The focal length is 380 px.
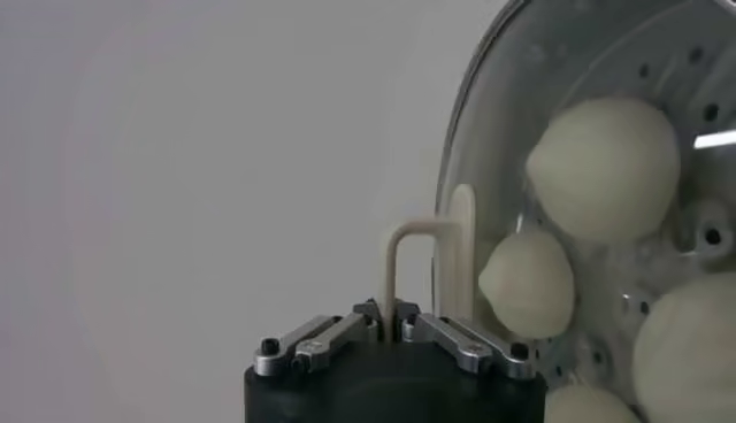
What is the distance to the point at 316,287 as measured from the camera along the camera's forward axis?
0.485 metres

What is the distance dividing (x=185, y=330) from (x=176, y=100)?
0.288m

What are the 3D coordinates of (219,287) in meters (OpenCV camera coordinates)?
(-0.191, 0.095, 0.477)

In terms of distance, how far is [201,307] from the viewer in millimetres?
477

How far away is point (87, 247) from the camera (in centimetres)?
46.8

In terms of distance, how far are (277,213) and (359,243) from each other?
110 mm

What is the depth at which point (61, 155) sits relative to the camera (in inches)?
18.24

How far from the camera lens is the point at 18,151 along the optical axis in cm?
46.0

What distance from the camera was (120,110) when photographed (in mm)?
464

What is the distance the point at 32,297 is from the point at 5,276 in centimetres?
4.0

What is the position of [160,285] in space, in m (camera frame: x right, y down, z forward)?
(-0.264, 0.091, 0.473)

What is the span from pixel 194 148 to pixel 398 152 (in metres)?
0.256

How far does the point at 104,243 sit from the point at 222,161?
0.179 meters

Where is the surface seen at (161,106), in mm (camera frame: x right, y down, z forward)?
(-259, -132, 466)

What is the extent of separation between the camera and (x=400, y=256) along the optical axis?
19.52 inches

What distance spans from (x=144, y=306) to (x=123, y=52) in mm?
315

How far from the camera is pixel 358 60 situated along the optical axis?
1.571 ft

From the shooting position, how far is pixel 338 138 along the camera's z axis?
48.1 centimetres
